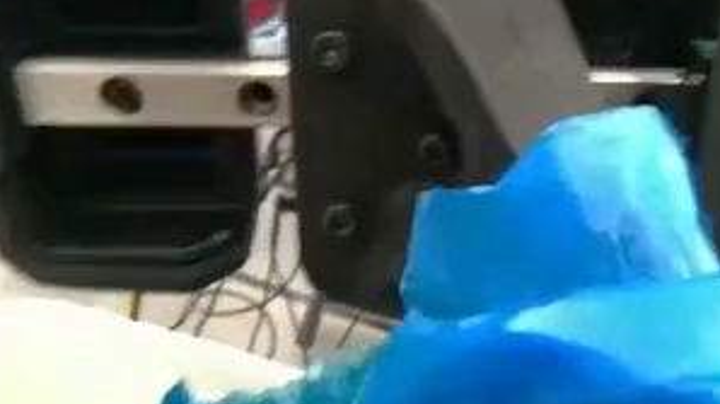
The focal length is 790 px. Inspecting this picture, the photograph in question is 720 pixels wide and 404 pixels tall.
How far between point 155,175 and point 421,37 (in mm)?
60

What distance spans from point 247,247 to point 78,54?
0.131 ft

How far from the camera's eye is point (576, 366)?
6.0cm

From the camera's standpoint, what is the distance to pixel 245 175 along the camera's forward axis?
13.9cm

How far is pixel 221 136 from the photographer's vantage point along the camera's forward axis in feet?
0.448

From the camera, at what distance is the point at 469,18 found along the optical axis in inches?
3.79

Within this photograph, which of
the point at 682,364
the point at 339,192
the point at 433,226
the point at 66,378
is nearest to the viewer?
the point at 682,364

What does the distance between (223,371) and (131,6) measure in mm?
165

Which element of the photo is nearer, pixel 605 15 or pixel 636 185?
pixel 636 185

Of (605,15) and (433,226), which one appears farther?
(605,15)

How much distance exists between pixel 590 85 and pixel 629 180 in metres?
0.025

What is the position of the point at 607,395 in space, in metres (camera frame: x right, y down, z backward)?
(0.019, 0.015, -0.058)

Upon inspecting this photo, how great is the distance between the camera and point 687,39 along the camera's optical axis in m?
0.125

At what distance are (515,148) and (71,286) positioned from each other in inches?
3.24

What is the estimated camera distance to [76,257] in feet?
0.436

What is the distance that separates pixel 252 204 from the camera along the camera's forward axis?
14.1cm

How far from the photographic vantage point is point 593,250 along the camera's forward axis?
0.218 ft

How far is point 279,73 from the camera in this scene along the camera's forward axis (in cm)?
12.2

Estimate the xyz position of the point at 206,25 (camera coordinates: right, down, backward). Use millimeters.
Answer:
(-23, -27, -128)

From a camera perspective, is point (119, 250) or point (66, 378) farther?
point (66, 378)

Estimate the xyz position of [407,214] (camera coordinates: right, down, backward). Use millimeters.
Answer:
(7, 2, -117)

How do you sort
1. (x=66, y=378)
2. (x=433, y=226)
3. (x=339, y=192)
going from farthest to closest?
1. (x=66, y=378)
2. (x=339, y=192)
3. (x=433, y=226)
